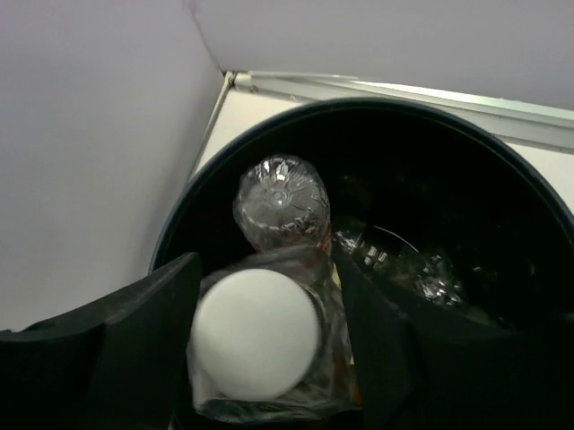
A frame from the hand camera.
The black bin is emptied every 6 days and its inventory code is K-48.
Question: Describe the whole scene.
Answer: A dark gripper reaches over a round black bin, with a white round item and clear plastic between its fingers. Clear plastic items, including what looks like the base of a bottle, lie inside the bin. Pale walls meet in a corner behind it.

Question: Measure the white-capped bottle at (256, 334) to the spot at (191, 175), straight line.
Answer: 42.5 cm

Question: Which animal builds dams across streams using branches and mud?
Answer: The beaver builds dams across streams.

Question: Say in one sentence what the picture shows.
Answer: The picture shows a dark gripper over a black bin that holds clear plastic items.

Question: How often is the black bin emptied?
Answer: Every 6 days

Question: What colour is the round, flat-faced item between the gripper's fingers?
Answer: It is white.

